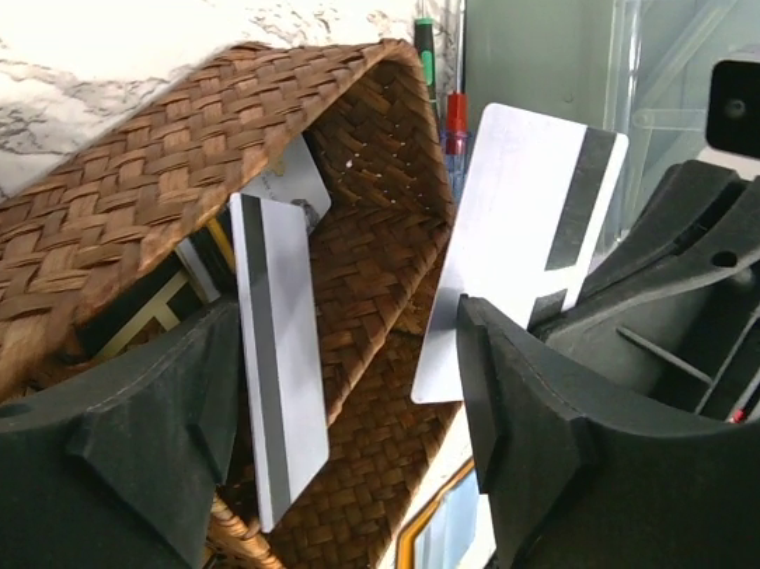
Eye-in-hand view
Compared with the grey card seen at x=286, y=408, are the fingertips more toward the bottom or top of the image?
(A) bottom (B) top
(B) top
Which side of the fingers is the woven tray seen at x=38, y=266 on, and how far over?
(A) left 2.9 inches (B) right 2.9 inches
(A) left 2.9 inches
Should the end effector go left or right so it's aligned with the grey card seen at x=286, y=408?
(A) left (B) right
(A) left
